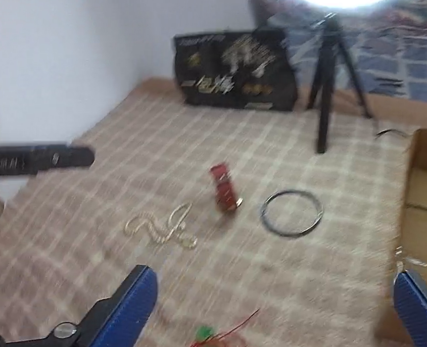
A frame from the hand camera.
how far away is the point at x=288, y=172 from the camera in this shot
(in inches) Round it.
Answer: about 16 inches
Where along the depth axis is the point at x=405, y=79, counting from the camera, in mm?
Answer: about 599 millimeters
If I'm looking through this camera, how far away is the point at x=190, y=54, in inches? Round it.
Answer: about 22 inches
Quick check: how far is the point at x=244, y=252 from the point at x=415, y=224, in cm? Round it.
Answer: about 19 centimeters
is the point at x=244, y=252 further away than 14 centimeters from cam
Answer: yes
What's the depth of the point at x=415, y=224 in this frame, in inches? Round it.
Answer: about 11 inches
